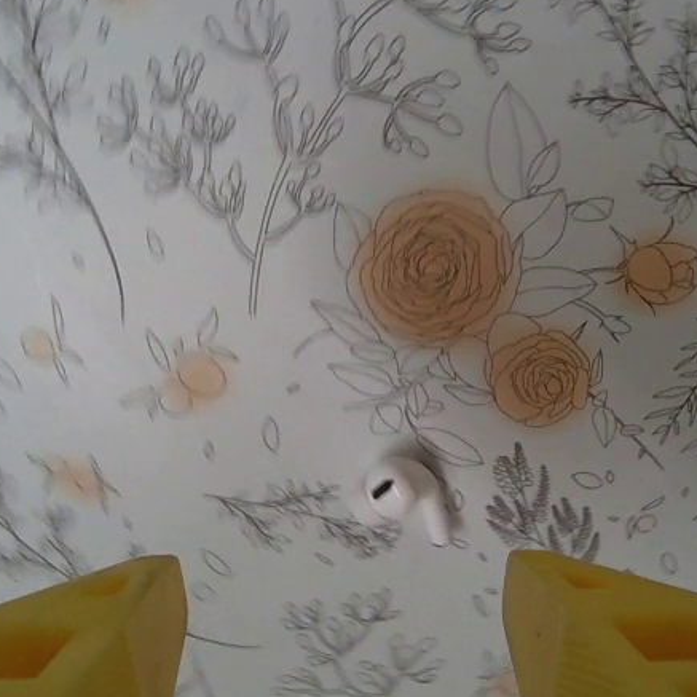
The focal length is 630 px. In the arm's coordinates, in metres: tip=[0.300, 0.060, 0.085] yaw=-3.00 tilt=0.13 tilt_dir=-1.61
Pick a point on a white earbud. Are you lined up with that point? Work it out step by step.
White earbud: pixel (399, 485)
Going straight down, the gripper lands at: (334, 394)
Offset right in the picture ~ 0.016 m
Offset up in the picture ~ -0.021 m
Picture right, in the arm's axes = (cos(yaw), sin(yaw)) = (cos(-3.00), sin(-3.00)) = (-0.990, -0.141)
Picture up, in the arm's axes = (-sin(yaw), cos(yaw)) = (0.141, -0.990)
Move = offset right * picture right + offset up * picture up = 0.016 * (-0.990, -0.141) + (-0.021) * (0.141, -0.990) = (-0.019, 0.019) m
Goal = tip + move = (0.300, 0.060) + (-0.019, 0.019) = (0.281, 0.079) m
Length of the move = sqrt((-0.019)**2 + 0.019**2) = 0.027 m
Lined up (within 0.02 m)? 0.027 >= 0.02, so no
